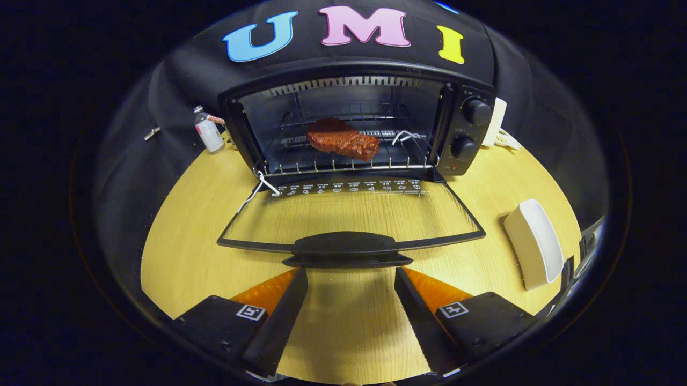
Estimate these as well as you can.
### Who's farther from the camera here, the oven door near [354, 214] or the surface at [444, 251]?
Looks like the oven door near [354, 214].

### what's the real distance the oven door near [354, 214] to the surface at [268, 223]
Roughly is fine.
Estimated: 123 mm.

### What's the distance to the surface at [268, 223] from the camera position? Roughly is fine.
It's roughly 230 mm from the lens.

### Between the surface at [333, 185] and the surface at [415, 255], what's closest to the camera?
The surface at [415, 255], it seems.

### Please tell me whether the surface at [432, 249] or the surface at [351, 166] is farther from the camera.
The surface at [351, 166] is more distant.

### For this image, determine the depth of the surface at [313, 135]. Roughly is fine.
Estimated at 210 mm.

